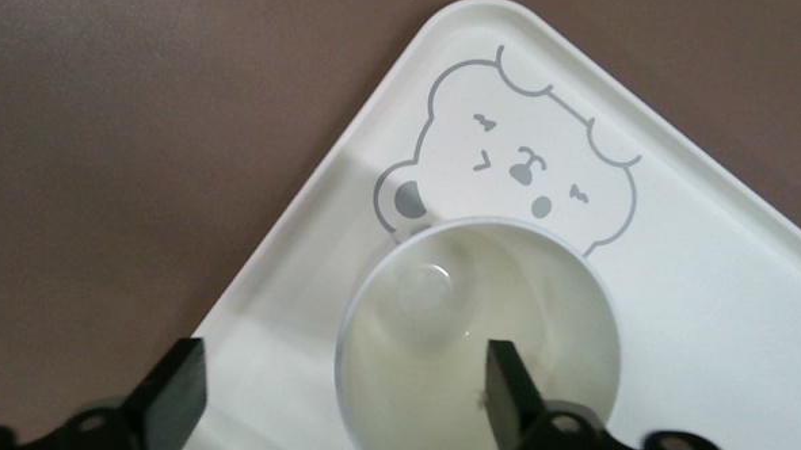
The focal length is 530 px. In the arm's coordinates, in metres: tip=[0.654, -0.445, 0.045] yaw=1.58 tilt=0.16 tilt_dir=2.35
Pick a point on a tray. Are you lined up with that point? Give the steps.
Tray: pixel (713, 250)
Spot straight below the gripper: (345, 372)
Gap right in the image ~ 0.165 m
Gap up in the image ~ 0.027 m
Image right, in the arm's axes = (cos(yaw), sin(yaw)) = (cos(1.58), sin(1.58)) = (-0.009, 1.000)
Image up, in the arm's axes = (-sin(yaw), cos(yaw)) = (-1.000, -0.009)
Move = gap right * image right + gap up * image up = 0.165 * (-0.009, 1.000) + 0.027 * (-1.000, -0.009) = (-0.028, 0.165) m
Goal = tip + move = (0.654, -0.445) + (-0.028, 0.165) = (0.626, -0.280) m
Distance to move = sqrt((-0.028)**2 + 0.165**2) = 0.167 m
Lined up (within 0.02 m)? 0.167 >= 0.02, so no
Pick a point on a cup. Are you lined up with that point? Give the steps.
Cup: pixel (483, 305)
Spot straight below the gripper: (345, 372)
Gap right in the image ~ 0.054 m
Gap up in the image ~ 0.013 m
Image right, in the arm's axes = (cos(yaw), sin(yaw)) = (cos(1.58), sin(1.58)) = (-0.009, 1.000)
Image up, in the arm's axes = (-sin(yaw), cos(yaw)) = (-1.000, -0.009)
Move = gap right * image right + gap up * image up = 0.054 * (-0.009, 1.000) + 0.013 * (-1.000, -0.009) = (-0.013, 0.054) m
Goal = tip + move = (0.654, -0.445) + (-0.013, 0.054) = (0.641, -0.391) m
Distance to move = sqrt((-0.013)**2 + 0.054**2) = 0.056 m
Lined up (within 0.02 m)? 0.056 >= 0.02, so no
